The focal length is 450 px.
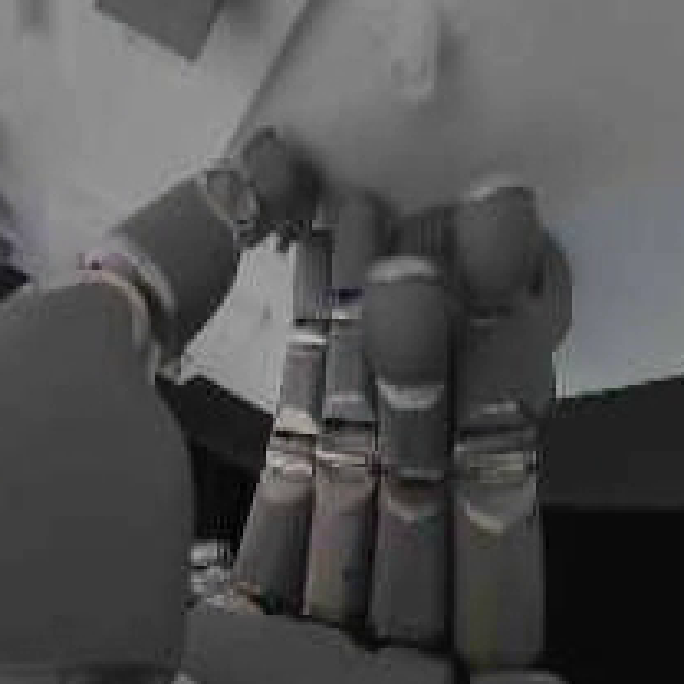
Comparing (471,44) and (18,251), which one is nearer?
(471,44)

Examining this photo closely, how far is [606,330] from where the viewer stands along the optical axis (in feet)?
0.481

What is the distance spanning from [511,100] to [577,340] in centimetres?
8.8

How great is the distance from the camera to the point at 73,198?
15.8 cm

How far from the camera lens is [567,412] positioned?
8.61 inches

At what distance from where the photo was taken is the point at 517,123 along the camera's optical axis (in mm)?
99

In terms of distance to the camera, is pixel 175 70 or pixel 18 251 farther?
pixel 18 251

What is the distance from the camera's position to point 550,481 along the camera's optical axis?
0.301 m

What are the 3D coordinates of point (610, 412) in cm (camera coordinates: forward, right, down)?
(20.3, 13.1, 2.5)

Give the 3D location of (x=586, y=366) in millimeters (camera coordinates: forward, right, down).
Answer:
(168, 97, 7)

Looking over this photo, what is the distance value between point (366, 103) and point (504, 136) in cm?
3.3

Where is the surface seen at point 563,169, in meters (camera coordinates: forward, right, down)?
(0.104, 0.056, -0.033)

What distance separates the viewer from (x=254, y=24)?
0.275 feet

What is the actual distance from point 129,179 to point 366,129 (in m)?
0.089

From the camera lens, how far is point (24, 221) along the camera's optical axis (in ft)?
0.645

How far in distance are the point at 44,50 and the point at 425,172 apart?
0.115 meters

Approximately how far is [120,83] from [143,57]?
0.014 m

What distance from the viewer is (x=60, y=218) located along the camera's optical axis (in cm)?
16.2

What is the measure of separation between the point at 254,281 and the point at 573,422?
17.1cm

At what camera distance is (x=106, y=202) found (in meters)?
0.162
